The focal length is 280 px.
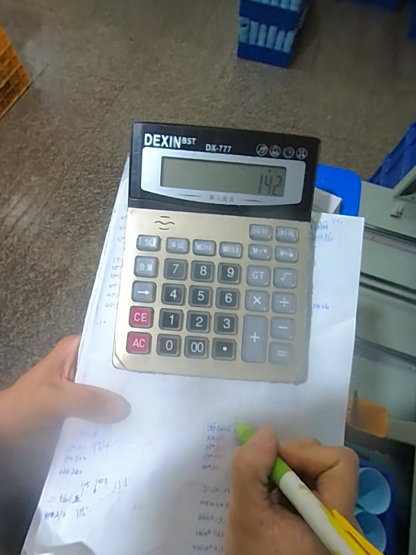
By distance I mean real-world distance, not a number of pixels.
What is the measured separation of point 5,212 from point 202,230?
5.653 ft

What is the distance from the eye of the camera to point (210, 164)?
212 mm

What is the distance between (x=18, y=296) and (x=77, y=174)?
736 mm

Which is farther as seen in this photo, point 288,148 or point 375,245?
point 375,245

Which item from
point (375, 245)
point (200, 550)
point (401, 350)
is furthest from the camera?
point (375, 245)

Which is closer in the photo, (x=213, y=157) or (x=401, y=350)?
(x=213, y=157)

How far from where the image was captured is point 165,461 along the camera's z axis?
0.21 metres

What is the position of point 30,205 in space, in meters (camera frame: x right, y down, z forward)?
(-0.976, -0.394, 1.528)

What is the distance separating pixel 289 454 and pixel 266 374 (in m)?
0.05

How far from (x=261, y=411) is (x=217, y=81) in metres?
2.39

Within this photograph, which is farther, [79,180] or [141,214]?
[79,180]

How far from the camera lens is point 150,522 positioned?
0.20m

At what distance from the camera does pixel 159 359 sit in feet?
0.68

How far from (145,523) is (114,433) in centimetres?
6.3

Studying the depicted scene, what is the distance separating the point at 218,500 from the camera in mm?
206

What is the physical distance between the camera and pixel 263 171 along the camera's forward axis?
8.53 inches

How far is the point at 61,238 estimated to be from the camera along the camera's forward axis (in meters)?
1.40

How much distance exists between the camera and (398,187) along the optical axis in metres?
0.93

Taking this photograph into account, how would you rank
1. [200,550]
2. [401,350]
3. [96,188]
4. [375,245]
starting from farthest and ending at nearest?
[96,188], [375,245], [401,350], [200,550]

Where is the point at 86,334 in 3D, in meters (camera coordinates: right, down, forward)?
(-0.096, 0.045, 0.221)

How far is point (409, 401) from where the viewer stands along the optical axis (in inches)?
26.79

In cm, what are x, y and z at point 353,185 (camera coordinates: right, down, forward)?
(14.5, -9.2, 27.7)

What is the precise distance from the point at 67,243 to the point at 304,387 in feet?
4.65
